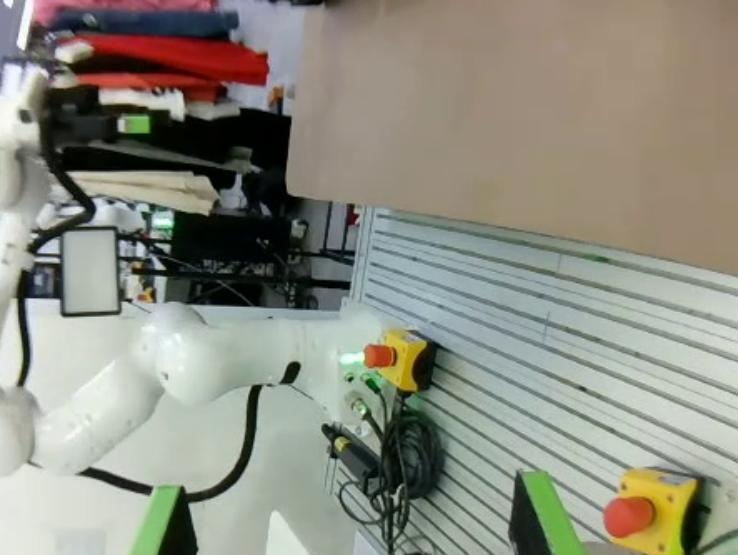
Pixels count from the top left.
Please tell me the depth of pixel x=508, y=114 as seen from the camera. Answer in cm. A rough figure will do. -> 61
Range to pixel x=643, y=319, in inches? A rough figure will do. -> 24
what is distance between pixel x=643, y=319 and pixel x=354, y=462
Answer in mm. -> 647
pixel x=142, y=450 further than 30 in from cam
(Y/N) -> Y
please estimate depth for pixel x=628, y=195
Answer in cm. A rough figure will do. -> 47
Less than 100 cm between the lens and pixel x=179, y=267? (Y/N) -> N
